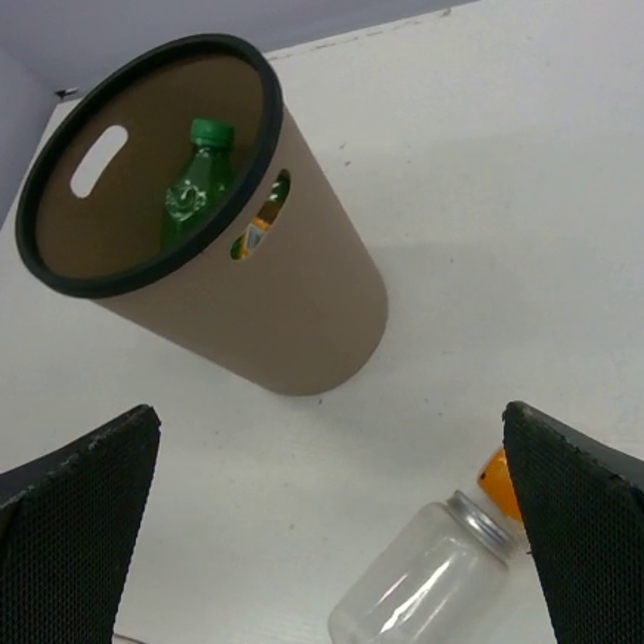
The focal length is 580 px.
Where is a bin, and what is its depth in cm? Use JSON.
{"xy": [281, 310], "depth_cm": 39.1}
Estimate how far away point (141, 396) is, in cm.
61.1
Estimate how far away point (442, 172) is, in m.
0.568
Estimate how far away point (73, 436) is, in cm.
62.8
